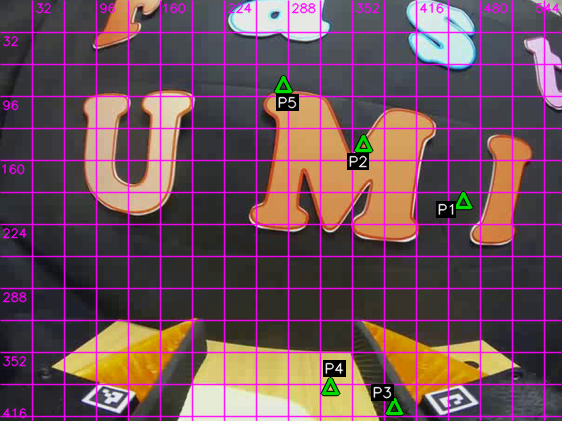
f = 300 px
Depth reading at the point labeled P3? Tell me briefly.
It's roughly 0.081 m from the lens.
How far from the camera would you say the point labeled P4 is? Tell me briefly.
Its depth is about 0.530 m.
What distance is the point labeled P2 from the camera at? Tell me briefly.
It's 0.563 m away.
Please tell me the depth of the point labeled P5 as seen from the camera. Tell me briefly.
The depth is 0.553 m.
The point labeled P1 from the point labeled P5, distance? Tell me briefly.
They're about 0.484 m apart.
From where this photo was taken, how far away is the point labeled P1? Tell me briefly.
Roughly 0.570 m from the viewpoint.
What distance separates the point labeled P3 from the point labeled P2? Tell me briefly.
Roughly 0.550 m in a straight line.
